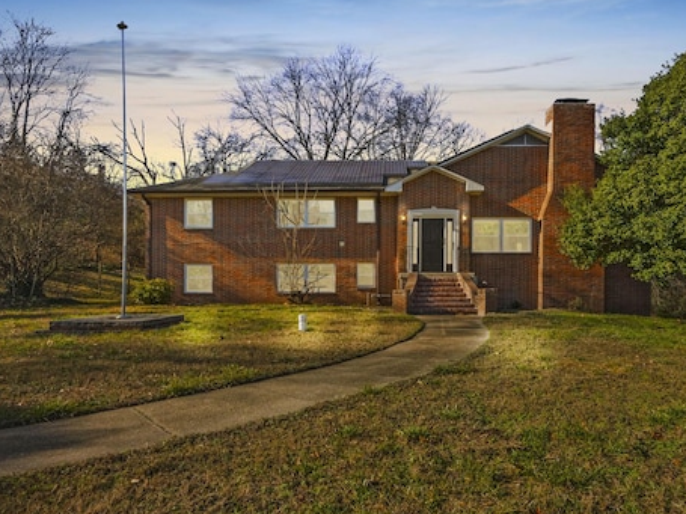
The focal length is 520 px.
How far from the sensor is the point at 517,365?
24.8 feet

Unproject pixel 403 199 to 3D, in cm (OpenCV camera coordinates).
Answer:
(226, -211, 1909)

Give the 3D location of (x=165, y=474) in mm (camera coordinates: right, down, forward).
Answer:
(-1292, 1594, 3897)

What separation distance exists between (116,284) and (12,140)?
901cm

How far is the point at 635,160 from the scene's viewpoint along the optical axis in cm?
1469

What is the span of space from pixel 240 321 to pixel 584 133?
1318cm

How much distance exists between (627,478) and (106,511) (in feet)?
11.6

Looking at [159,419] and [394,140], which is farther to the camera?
[394,140]

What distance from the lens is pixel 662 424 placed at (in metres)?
4.73

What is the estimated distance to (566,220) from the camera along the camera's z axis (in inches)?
687

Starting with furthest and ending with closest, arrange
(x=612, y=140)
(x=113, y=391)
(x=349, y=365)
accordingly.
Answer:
(x=612, y=140)
(x=349, y=365)
(x=113, y=391)

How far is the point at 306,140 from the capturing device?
4138 cm

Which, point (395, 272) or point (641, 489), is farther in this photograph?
point (395, 272)

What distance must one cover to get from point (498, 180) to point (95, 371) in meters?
15.5

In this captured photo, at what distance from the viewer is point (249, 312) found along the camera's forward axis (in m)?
16.2

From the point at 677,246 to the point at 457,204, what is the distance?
7.93 metres

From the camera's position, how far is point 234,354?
8.60 m

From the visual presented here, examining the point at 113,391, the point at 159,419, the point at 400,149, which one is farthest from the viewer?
the point at 400,149

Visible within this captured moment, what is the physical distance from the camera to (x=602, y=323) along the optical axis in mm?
13123

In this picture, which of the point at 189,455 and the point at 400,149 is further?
the point at 400,149

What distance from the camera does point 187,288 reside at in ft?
68.8

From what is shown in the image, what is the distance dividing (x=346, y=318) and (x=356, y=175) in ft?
30.4

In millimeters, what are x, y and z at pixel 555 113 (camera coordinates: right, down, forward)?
(7473, -5029, 17667)
